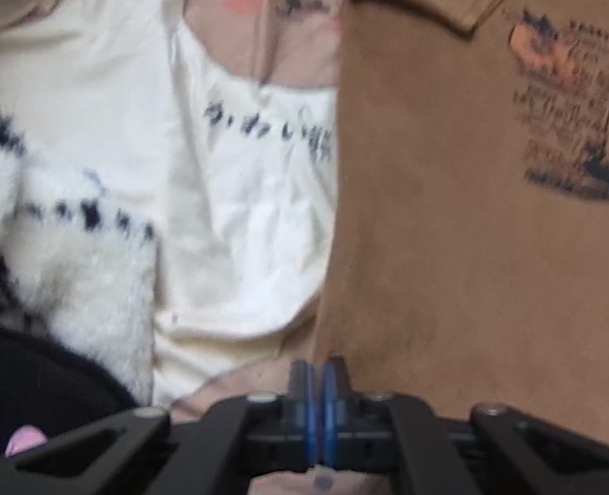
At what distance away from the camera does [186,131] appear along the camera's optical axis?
346 millimetres

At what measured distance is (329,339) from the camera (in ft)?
1.05

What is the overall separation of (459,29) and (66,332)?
0.41 m

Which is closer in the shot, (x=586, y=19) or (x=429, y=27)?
(x=429, y=27)

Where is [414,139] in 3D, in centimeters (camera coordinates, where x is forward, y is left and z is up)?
(38.6, -8.5, 8.3)

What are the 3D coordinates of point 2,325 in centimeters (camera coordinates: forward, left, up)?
(25.2, 16.9, -4.3)

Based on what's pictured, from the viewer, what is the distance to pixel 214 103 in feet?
1.21

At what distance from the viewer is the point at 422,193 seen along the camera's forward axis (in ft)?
1.22

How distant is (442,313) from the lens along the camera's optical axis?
0.34 metres

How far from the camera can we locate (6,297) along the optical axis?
0.813 feet

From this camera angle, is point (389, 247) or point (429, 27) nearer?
point (389, 247)

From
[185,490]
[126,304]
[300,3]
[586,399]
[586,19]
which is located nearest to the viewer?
[185,490]

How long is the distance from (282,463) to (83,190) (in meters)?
0.24

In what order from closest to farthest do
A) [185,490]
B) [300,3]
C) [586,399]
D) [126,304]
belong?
[185,490]
[126,304]
[586,399]
[300,3]

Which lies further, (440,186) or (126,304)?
(440,186)

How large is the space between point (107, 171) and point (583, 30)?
510 mm

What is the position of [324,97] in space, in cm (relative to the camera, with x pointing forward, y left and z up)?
(39.0, -1.6, 11.6)

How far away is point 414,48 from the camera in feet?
1.36

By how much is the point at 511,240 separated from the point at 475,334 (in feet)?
0.27

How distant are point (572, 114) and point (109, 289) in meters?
0.42

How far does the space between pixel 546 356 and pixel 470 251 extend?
0.324ft

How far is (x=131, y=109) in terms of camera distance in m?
0.34

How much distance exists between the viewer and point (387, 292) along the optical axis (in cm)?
34.1
